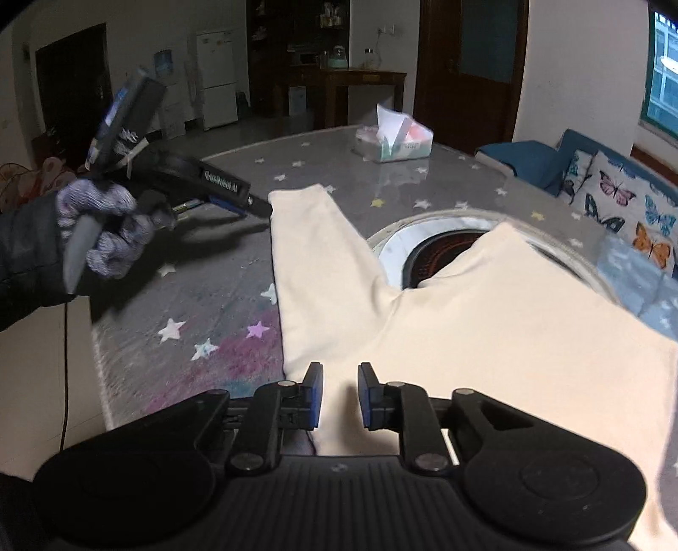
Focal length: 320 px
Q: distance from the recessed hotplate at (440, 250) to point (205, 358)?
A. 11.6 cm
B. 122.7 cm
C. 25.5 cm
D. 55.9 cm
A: C.
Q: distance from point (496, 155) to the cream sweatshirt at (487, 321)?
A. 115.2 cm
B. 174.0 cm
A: A.
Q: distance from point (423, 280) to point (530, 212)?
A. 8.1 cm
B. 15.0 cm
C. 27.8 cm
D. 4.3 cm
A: C.
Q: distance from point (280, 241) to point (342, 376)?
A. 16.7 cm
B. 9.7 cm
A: A.
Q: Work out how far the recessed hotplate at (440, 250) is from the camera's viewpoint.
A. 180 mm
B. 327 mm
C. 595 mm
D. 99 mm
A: B.
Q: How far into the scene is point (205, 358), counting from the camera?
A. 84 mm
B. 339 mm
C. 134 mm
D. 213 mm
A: D.
